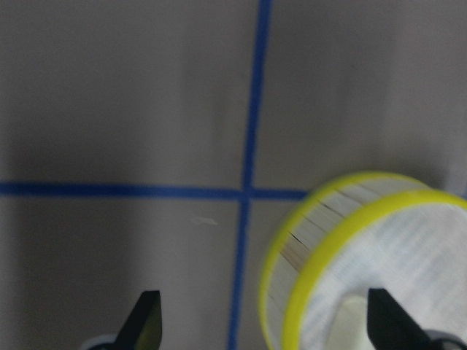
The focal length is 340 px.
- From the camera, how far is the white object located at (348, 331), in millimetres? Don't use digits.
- Two hundred seventy-seven millimetres
